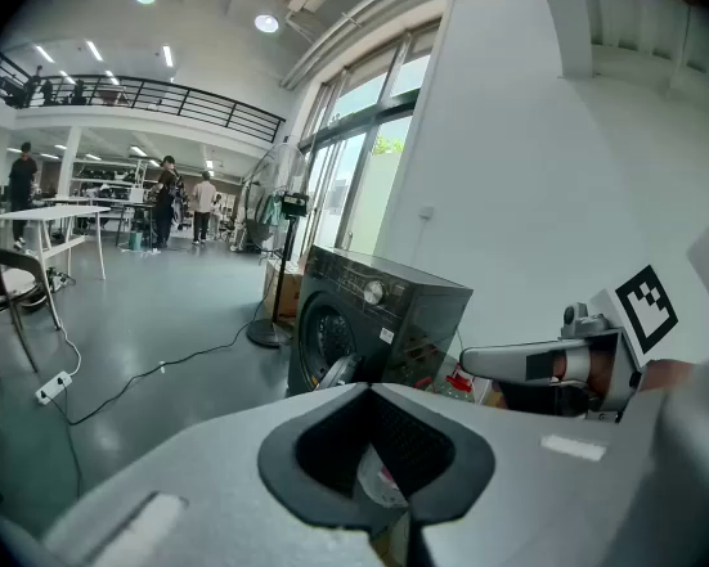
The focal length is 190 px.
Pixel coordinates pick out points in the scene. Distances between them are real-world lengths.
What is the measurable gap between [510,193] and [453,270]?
0.533 m

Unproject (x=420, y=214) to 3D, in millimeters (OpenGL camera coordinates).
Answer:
(439, 473, -1233)

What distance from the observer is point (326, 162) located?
9.184 ft

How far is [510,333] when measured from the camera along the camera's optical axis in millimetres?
781

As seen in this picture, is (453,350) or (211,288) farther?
(211,288)

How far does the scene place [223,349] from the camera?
1.138m

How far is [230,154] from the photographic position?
11.666ft

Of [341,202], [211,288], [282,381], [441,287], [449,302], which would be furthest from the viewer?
[341,202]

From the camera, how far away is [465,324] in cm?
96.7

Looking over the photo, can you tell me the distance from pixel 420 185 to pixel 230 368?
171.7cm

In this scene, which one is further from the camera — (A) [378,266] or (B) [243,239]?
(B) [243,239]

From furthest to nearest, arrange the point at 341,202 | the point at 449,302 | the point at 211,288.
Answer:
1. the point at 341,202
2. the point at 211,288
3. the point at 449,302

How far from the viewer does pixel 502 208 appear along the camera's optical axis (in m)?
0.838

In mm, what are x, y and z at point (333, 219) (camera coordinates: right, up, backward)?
(-277, 860, -2525)

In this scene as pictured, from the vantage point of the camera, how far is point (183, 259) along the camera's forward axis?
8.121ft

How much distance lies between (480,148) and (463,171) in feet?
0.613

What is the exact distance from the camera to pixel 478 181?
0.939 metres

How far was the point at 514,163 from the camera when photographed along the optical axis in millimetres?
774

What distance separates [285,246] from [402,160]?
110.9 centimetres

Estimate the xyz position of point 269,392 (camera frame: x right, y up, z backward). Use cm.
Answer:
(-47.3, -59.9, -93.8)

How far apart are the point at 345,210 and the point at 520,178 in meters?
1.866

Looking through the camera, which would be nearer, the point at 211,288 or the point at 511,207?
the point at 511,207

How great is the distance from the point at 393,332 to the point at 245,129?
5126 mm
